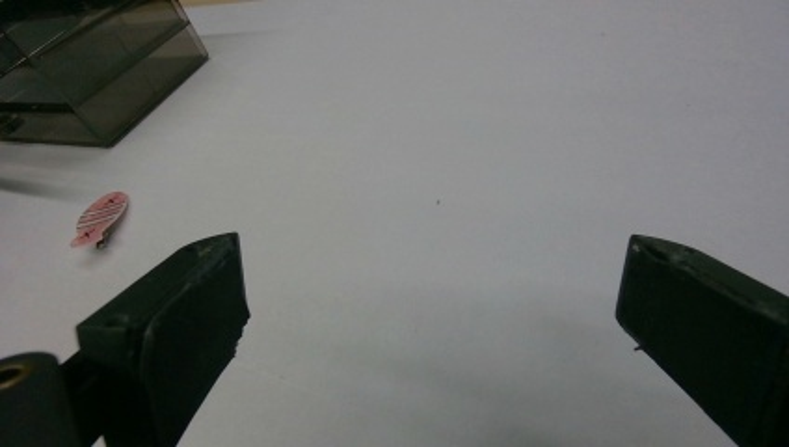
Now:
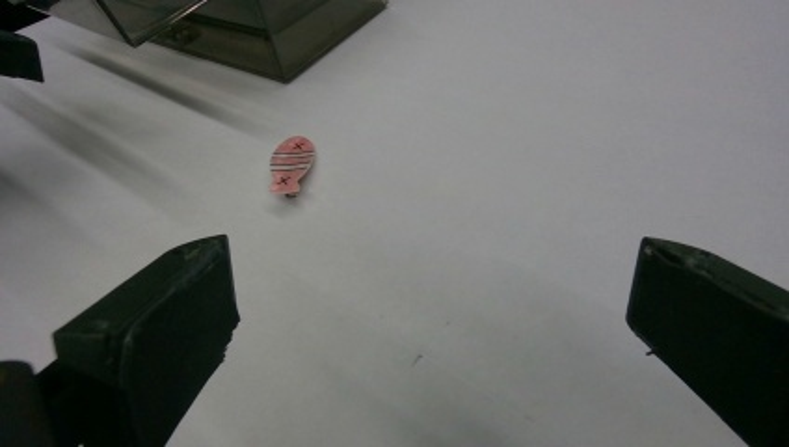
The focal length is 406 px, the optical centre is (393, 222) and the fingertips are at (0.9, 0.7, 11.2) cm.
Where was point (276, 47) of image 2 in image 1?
[83, 117]
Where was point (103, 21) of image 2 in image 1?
out of view
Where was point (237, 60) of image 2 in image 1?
[60, 137]
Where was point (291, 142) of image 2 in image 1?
[105, 199]
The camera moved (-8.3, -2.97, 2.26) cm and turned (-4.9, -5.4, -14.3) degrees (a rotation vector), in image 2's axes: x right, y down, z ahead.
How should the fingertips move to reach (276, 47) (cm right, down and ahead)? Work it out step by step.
Match in image 1: (83, 117)
Lens distortion: small
Corrected for the turn = (83, 117) rotated by (4.9, 5.4, 14.3) degrees = (168, 20)
Disparity in x = 168 − 276 = -108 px
Pixels from centre = 168 − 393 = -225 px
Depth = (focal length × move right − pixels from centre × move ahead) ÷ disparity = (406 × (-8.3) − (-225) × 2.26) ÷ (-108) = (-3369.8 − (-508.5)) ÷ (-108) = -2861.3 ÷ (-108) = 26.5 cm
Right of the camera = (x − centre x) × depth ÷ focal length = (276 − 393) × 26.5 ÷ 406 = -7.6 cm
Down from the camera = (y − centre y) × depth ÷ focal length = (47 − 222) × 26.5 ÷ 406 = -11.4 cm
Offset = (right, down, depth) − fingertips = (-7.6, -11.4, 26.5) − (0.9, 0.7, 11.2) = (-8.5, -12.1, 15.3) cm
Between the fingers? no
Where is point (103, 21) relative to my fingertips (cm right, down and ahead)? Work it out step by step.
Match in image 1: out of view, so can't triangulate
Depth ≈ 20.0 cm
Right of the camera ≈ -14.5 cm
Down from the camera ≈ -10.0 cm
Offset = (right, down, depth) − fingertips = (-14.5, -10.0, 20.0) − (0.9, 0.7, 11.2) = (-15.4, -10.7, 8.8) cm
Between the fingers? no
